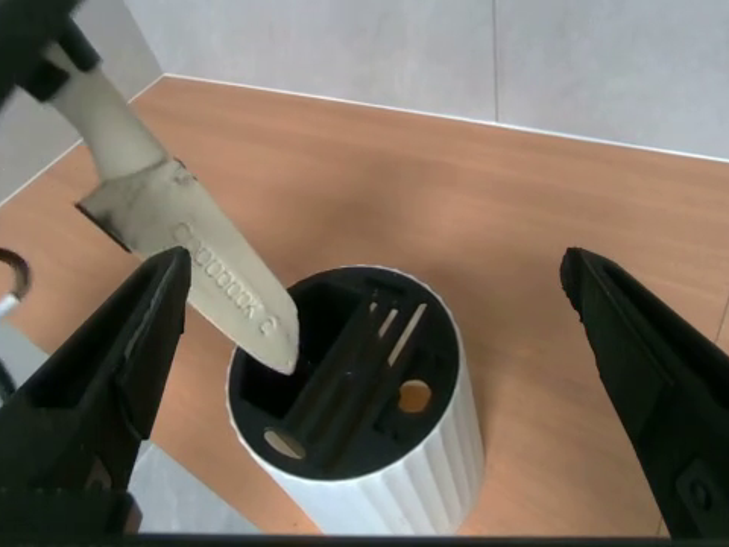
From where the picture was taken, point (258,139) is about 89.6 cm away.
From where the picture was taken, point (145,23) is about 102.1 cm away.
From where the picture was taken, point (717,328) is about 50.1 cm away.
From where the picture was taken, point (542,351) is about 51.7 cm away.
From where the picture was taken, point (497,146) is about 73.0 cm away.
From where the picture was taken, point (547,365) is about 50.7 cm away.
